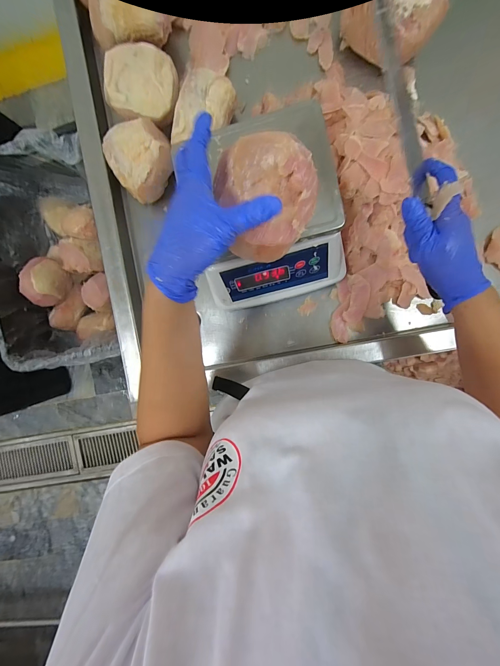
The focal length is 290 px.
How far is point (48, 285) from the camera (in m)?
0.732
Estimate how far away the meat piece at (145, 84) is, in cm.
50.5
